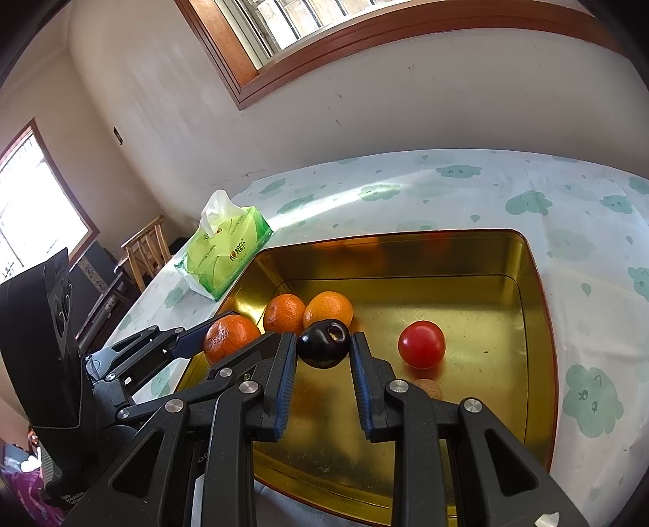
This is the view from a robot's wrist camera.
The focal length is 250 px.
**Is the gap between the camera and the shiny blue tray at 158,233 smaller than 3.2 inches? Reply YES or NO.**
No shiny blue tray in view, so I can't say.

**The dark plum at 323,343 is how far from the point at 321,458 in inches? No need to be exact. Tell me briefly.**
4 inches or so.

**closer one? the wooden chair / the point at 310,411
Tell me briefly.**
The nearer one is the point at 310,411.

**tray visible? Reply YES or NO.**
YES

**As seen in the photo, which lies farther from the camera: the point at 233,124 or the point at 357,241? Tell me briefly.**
The point at 233,124, I'd say.

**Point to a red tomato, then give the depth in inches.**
421,345, 5 inches

